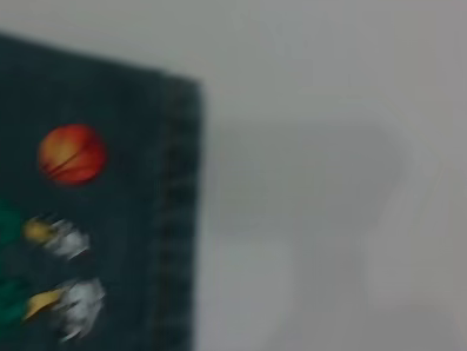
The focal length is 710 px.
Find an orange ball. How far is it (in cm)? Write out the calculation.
Position in the image: (72, 151)
Opposite edges: (39, 154), (105, 154)
Apparent span = 105 - 39 = 66 px
True span ~ 2.9 cm
Distance = focal length * true span / apparent span = 710 * 2.9 / 66 = 31.2 cm
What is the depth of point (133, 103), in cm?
33.0
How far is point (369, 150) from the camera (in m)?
0.340
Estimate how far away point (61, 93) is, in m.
0.326
